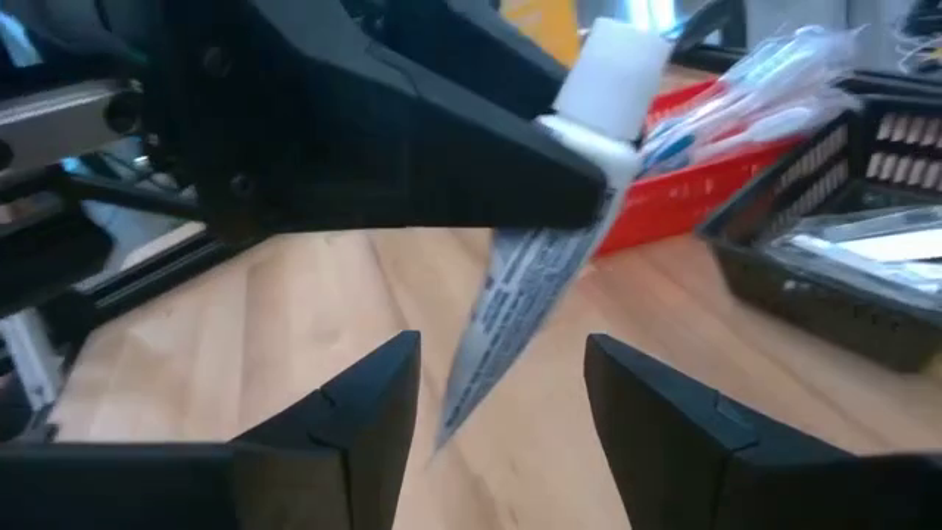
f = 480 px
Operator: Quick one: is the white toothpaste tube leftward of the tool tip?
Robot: No.
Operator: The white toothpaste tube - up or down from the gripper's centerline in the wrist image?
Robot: Up.
